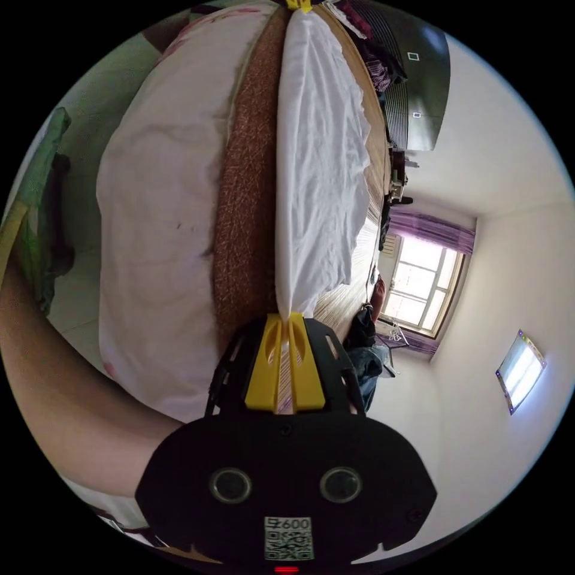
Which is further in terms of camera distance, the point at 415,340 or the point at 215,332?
the point at 415,340

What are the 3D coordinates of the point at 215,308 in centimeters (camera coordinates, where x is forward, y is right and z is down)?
(17.6, -7.5, 1.6)

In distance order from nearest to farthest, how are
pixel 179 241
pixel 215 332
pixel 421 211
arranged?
pixel 179 241
pixel 215 332
pixel 421 211

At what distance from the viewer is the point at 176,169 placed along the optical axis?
10.4cm

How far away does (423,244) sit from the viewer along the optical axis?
4.404m

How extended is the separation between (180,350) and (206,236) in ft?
0.390

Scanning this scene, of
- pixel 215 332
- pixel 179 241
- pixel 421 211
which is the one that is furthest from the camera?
pixel 421 211

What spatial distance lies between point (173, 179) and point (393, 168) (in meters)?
3.391

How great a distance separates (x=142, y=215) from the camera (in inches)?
3.75

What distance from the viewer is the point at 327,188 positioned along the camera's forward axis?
266mm

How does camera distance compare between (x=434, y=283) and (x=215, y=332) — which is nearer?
(x=215, y=332)

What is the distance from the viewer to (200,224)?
0.458ft

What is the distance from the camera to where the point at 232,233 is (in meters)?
0.160

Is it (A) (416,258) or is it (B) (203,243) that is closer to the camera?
(B) (203,243)

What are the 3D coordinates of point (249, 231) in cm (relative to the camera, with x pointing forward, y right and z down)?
(17.5, -3.7, -6.8)

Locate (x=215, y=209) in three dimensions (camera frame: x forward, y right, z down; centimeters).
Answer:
(14.2, -6.5, -8.1)

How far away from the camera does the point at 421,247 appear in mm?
4482

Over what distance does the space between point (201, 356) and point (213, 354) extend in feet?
0.051

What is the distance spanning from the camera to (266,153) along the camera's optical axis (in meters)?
0.148

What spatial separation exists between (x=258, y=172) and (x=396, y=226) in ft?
19.700

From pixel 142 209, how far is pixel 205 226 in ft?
0.199

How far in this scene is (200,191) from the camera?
0.414ft

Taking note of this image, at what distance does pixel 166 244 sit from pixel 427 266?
22.459 ft
